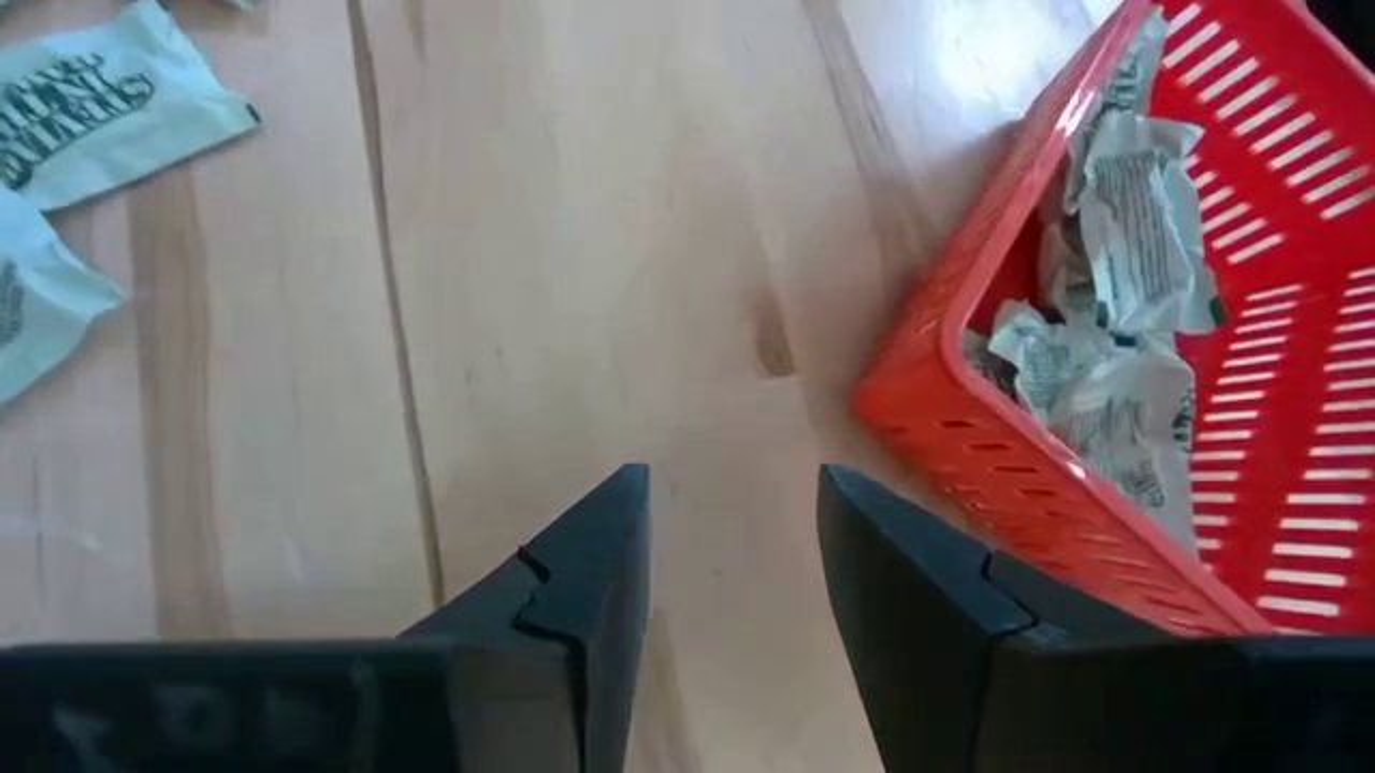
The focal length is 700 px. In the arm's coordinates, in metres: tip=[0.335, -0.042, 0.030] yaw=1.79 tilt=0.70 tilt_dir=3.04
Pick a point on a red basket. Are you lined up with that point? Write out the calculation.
Red basket: at (1262, 78)
Where the gripper would land if lowered straight down: (681, 527)
Gap right in the picture ~ 0.145 m
Gap up in the picture ~ 0.115 m
Picture right, in the arm's axes = (cos(yaw), sin(yaw)) = (cos(1.79), sin(1.79)) = (-0.217, 0.976)
Picture up, in the arm's axes = (-sin(yaw), cos(yaw)) = (-0.976, -0.217)
Move = gap right * picture right + gap up * picture up = 0.145 * (-0.217, 0.976) + 0.115 * (-0.976, -0.217) = (-0.144, 0.117) m
Goal = tip + move = (0.335, -0.042) + (-0.144, 0.117) = (0.191, 0.075) m
Length of the move = sqrt((-0.144)**2 + 0.117**2) = 0.186 m
Lined up (within 0.02 m)? 0.186 >= 0.02, so no
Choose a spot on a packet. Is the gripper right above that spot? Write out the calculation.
Packet: at (117, 106)
Where the gripper would land if lowered straight down: (681, 527)
Gap right in the picture ~ -0.113 m
Gap up in the picture ~ 0.071 m
Picture right, in the arm's axes = (cos(yaw), sin(yaw)) = (cos(1.79), sin(1.79)) = (-0.217, 0.976)
Picture up, in the arm's axes = (-sin(yaw), cos(yaw)) = (-0.976, -0.217)
Move = gap right * picture right + gap up * picture up = -0.113 * (-0.217, 0.976) + 0.071 * (-0.976, -0.217) = (-0.045, -0.126) m
Goal = tip + move = (0.335, -0.042) + (-0.045, -0.126) = (0.290, -0.168) m
Length of the move = sqrt((-0.045)**2 + (-0.126)**2) = 0.134 m
Lined up (within 0.02 m)? 0.134 >= 0.02, so no
